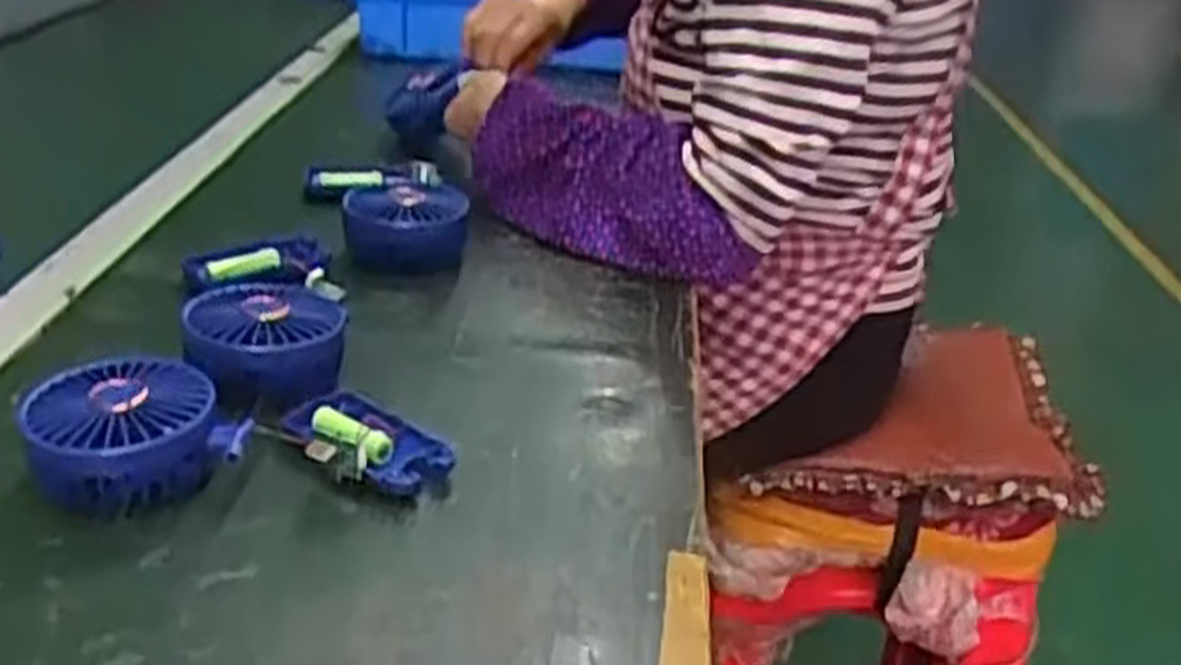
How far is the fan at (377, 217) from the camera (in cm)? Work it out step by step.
Endpoints: (306, 199), (469, 199)
Physical span ~ 11.8 cm
Span in pixels = 469 - 306 = 163 px
Focal length ~ 1170 px
Distance from the camera = focal length * physical span / span in pixels = 1170 * 11.8 / 163 = 84.7 cm
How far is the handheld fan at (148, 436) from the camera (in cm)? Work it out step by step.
Endpoints: (16, 425), (254, 425)
Physical span ~ 11.2 cm
Span in pixels = 254 - 16 = 238 px
Distance from the camera = focal length * physical span / span in pixels = 1170 * 11.2 / 238 = 55.1 cm
